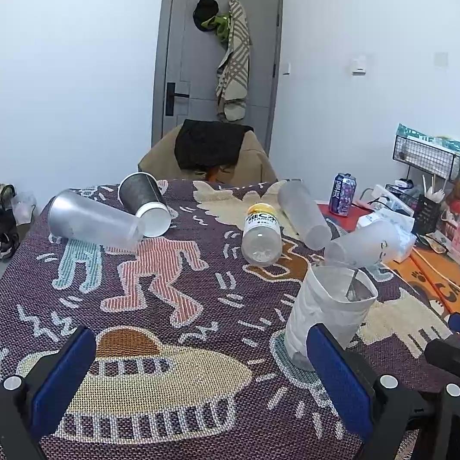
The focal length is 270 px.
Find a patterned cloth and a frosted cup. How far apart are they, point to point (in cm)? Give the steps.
Patterned cloth: pixel (191, 419), depth ≈ 19.6 cm
Frosted cup: pixel (76, 217), depth ≈ 39.0 cm
Gap in the image plane ≈ 27.7 cm
Depth gap = 39.0 - 19.6 = 19.4 cm
Total distance = sqrt(gap in the image plane^2 + depth gap^2) = sqrt(27.7^2 + 19.4^2) = 33.8 cm
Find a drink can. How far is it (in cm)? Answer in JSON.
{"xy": [345, 183], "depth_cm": 61.6}
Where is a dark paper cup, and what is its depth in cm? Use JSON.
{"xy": [141, 197], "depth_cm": 45.7}
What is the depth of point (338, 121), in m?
1.158
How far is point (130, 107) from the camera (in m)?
1.525
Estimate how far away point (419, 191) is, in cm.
65.3
